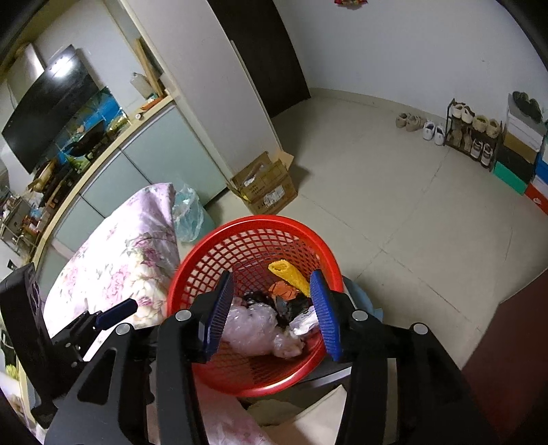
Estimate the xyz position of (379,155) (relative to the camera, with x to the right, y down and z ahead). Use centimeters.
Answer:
(66.7, -43.1, 113.4)

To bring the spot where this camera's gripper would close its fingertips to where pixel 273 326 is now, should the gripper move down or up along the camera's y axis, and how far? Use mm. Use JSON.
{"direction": "down", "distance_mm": 107}

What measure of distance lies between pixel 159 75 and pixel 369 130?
1.394m

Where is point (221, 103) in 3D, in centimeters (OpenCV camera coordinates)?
(-22.7, -54.3, 81.1)

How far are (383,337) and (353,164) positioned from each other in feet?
4.133

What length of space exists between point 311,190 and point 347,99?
1.243 m

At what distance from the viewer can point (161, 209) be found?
16.48 inches

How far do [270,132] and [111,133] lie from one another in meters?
1.061

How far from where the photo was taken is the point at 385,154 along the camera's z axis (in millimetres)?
1124

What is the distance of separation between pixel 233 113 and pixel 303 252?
85.8 cm

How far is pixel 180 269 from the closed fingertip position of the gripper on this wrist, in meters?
0.171

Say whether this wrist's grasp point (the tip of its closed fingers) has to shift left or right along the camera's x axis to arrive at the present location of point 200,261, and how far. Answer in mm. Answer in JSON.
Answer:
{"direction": "left", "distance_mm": 97}

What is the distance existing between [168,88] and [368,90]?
1568 mm

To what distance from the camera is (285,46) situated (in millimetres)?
1507

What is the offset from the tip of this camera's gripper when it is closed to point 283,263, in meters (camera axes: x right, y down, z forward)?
(0.015, 0.018, 0.166)

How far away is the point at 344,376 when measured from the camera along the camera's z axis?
317 millimetres

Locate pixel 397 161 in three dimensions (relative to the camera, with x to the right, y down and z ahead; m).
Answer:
(0.752, -0.379, 1.058)

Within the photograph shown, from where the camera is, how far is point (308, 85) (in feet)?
6.263

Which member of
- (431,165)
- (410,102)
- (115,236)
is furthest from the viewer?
(410,102)

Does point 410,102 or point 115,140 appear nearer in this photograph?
point 115,140

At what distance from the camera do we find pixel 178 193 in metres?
1.169

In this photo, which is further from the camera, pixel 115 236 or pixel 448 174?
pixel 448 174

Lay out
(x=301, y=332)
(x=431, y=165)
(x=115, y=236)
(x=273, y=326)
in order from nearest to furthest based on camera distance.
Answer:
(x=301, y=332) → (x=273, y=326) → (x=115, y=236) → (x=431, y=165)

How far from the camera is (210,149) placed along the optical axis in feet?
3.539

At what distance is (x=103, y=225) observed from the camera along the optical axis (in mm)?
416

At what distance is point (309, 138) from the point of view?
1.474m
